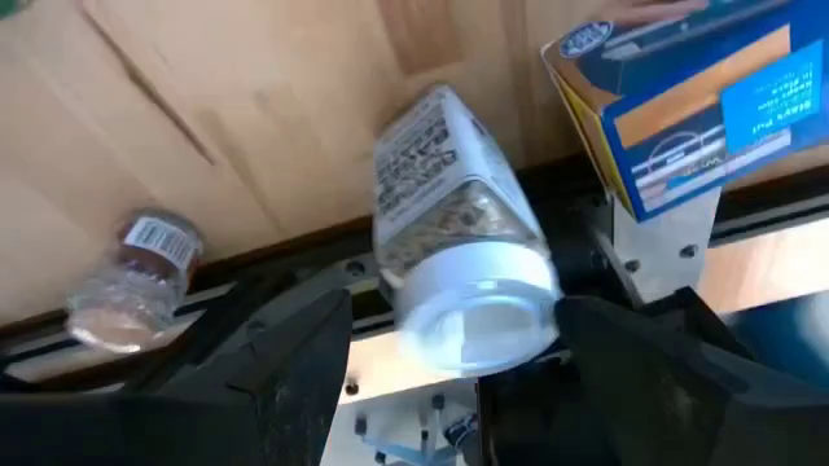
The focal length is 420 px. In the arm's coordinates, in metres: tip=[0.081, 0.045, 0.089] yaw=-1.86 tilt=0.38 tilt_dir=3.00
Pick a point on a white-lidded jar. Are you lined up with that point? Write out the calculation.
White-lidded jar: pixel (461, 253)
Spot straight below the gripper: (463, 306)
Error right in the image ≈ 0.001 m
Error up in the image ≈ 0.011 m
Image right, in the arm's axes = (cos(yaw), sin(yaw)) = (cos(-1.86), sin(-1.86)) = (-0.285, -0.958)
Image up, in the arm's axes = (-sin(yaw), cos(yaw)) = (0.958, -0.285)
Move = error right × image right + error up × image up = 0.001 × (-0.285, -0.958) + 0.011 × (0.958, -0.285) = (0.010, -0.004) m
New position = tip + move = (0.081, 0.045) + (0.010, -0.004) = (0.091, 0.041) m
Length of the move = √(0.010² + (-0.004)²) = 0.011 m
Lined up (within 0.02 m)? 0.011 < 0.02, so yes
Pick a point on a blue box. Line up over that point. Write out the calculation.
Blue box: pixel (685, 96)
Spot straight below the gripper: (463, 306)
Error right in the image ≈ 0.072 m
Error up in the image ≈ 0.034 m
Image right, in the arm's axes = (cos(yaw), sin(yaw)) = (cos(-1.86), sin(-1.86)) = (-0.285, -0.958)
Image up, in the arm's axes = (-sin(yaw), cos(yaw)) = (0.958, -0.285)
Move = error right × image right + error up × image up = 0.072 × (-0.285, -0.958) + 0.034 × (0.958, -0.285) = (0.012, -0.079) m
New position = tip + move = (0.081, 0.045) + (0.012, -0.079) = (0.093, -0.034) m
Length of the move = √(0.012² + (-0.079)²) = 0.080 m
Lined up to begin with (within 0.02 m)? 0.080 ≥ 0.02, so no
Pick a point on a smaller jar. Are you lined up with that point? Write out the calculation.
Smaller jar: pixel (130, 280)
Spot straight below the gripper: (463, 306)
Error right in the image ≈ -0.131 m
Error up in the image ≈ -0.046 m, ignoring height (the point only appears above the landing spot because of the viewpoint)
Image right, in the arm's axes = (cos(yaw), sin(yaw)) = (cos(-1.86), sin(-1.86)) = (-0.285, -0.958)
Image up, in the arm's axes = (-sin(yaw), cos(yaw)) = (0.958, -0.285)
Move = error right × image right + error up × image up = -0.131 × (-0.285, -0.958) + (-0.046) × (0.958, -0.285) = (-0.007, 0.139) m
New position = tip + move = (0.081, 0.045) + (-0.007, 0.139) = (0.074, 0.184) m
Length of the move = √((-0.007)² + 0.139²) = 0.139 m
Lined up (within 0.02 m)? 0.139 ≥ 0.02, so no
